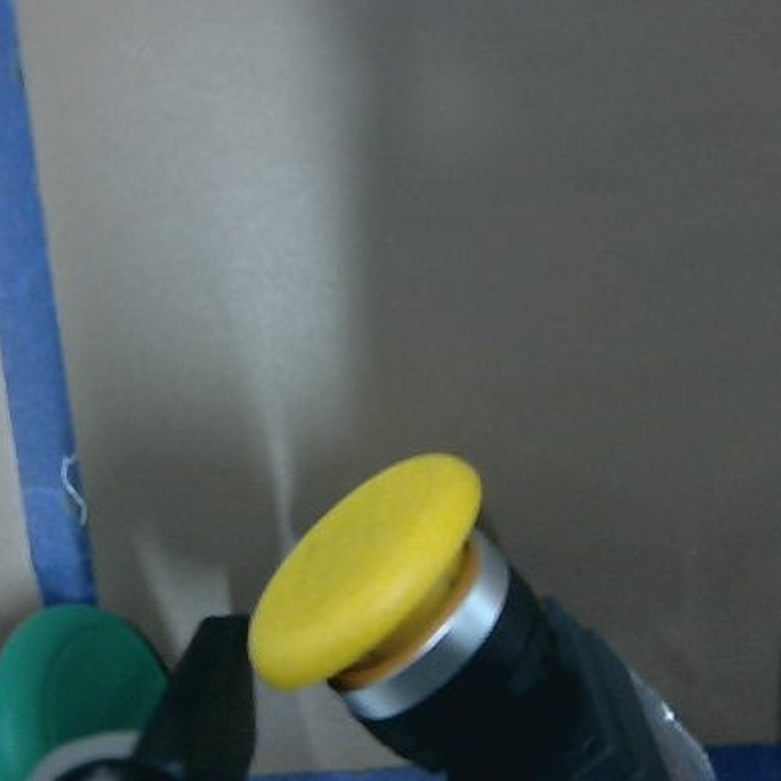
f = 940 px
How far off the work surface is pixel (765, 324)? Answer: Its height is 0.00 m.
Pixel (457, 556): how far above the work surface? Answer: It's 0.03 m up.
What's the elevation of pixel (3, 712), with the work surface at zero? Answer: Its height is 0.03 m.
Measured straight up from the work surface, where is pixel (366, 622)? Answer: It's 0.04 m up.
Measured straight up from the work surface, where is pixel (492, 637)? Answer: Its height is 0.03 m.
